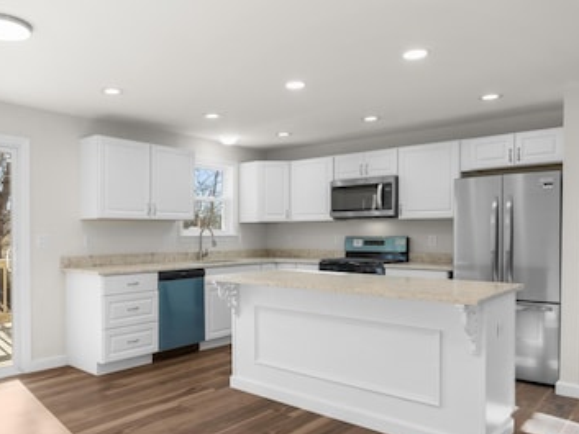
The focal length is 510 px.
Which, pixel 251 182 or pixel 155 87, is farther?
pixel 251 182

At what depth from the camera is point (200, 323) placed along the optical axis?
4.92m

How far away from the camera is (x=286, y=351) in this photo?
140 inches

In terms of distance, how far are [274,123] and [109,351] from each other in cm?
272

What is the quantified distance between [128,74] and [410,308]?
93.4 inches

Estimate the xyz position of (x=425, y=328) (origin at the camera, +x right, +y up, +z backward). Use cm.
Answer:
(75, -64, -297)

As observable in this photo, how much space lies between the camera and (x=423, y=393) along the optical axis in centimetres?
297

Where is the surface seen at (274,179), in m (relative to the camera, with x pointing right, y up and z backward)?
(-0.21, 0.45, -6.28)

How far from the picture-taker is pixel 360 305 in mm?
3222

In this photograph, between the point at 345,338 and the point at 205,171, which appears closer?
the point at 345,338

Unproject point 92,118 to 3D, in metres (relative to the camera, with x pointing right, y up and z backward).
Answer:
(-1.87, 0.93, -4.64)

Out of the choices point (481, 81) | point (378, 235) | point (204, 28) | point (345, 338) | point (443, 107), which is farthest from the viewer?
point (378, 235)

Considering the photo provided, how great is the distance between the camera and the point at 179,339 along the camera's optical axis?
15.4ft

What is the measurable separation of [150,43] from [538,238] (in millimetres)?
3301

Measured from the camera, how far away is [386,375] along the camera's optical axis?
3112 millimetres

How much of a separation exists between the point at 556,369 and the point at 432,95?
234 centimetres

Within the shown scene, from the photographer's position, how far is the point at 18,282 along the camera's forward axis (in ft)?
13.1

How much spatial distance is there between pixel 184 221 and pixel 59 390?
2.56 m

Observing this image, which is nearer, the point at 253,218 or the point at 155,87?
the point at 155,87

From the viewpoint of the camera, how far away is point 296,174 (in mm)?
6253

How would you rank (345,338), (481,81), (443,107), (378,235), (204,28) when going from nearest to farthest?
(204,28), (345,338), (481,81), (443,107), (378,235)

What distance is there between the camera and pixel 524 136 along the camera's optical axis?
476cm

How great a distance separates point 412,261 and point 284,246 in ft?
5.74
